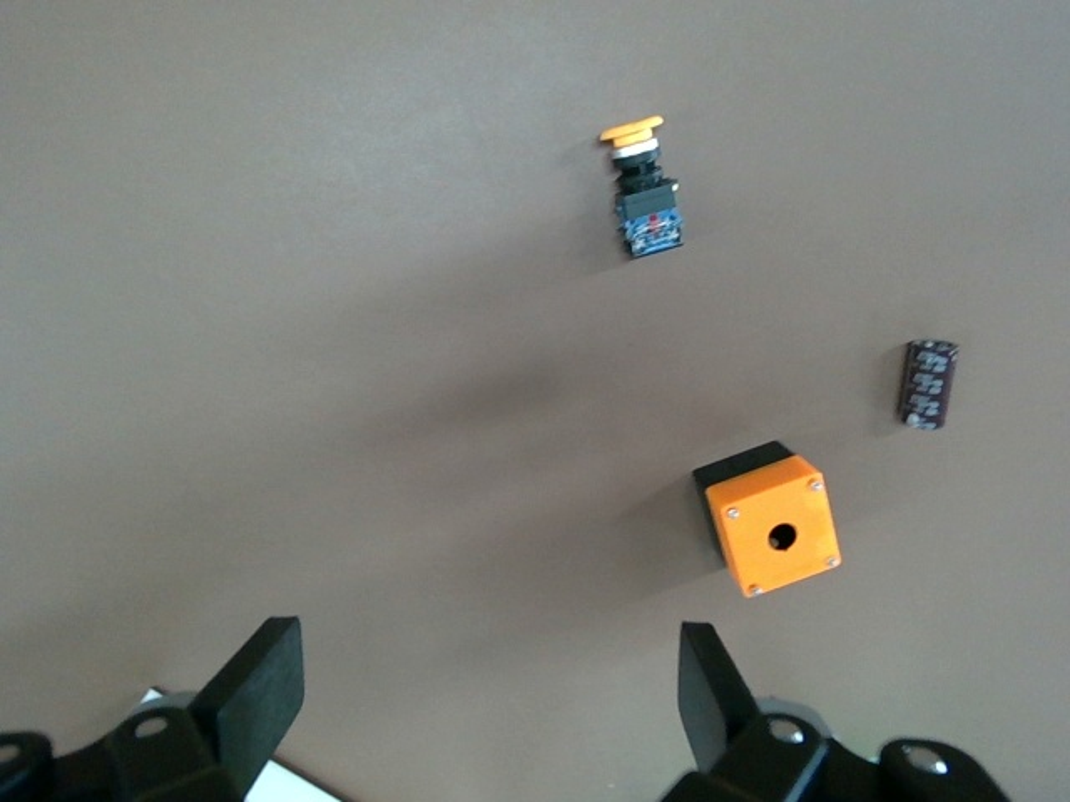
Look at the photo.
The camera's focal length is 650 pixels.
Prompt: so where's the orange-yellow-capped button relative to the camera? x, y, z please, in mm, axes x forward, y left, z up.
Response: [398, -64, 130]

